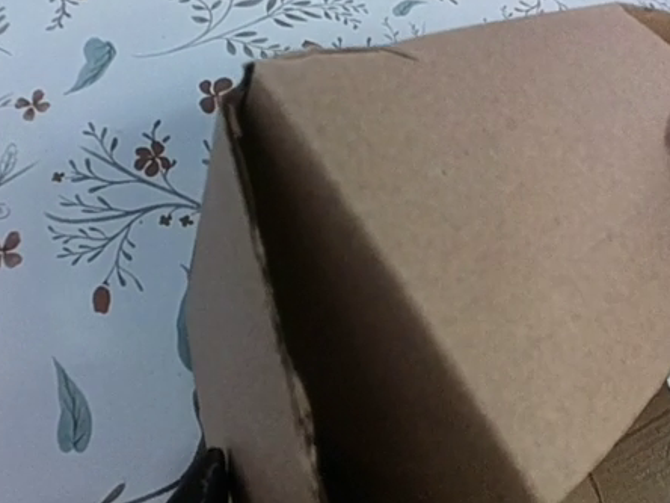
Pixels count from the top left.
Operator: Check: the surface at (557, 209) nearer than 0.14 m to camera?
(1) No (2) Yes
Robot: 2
Operator: Check: the surface at (494, 147) nearer than 0.037 m to camera?
(1) Yes (2) No
Robot: 2
Operator: Check: the surface at (73, 289) nearer than 0.1 m to camera?
(1) No (2) Yes
Robot: 1
